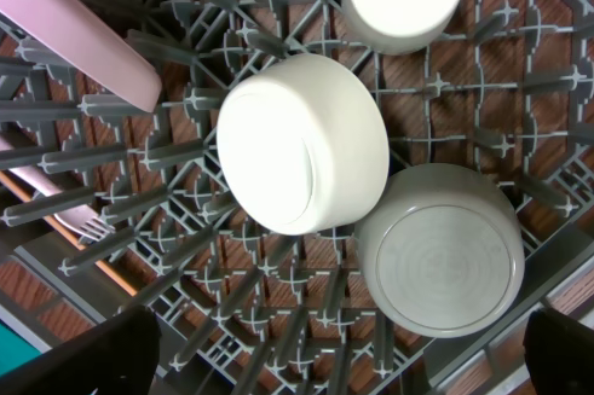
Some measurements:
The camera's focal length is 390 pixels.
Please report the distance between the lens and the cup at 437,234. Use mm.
239 mm
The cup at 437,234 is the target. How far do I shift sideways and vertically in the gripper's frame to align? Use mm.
Right by 58 mm, down by 56 mm
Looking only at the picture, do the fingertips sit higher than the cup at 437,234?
No
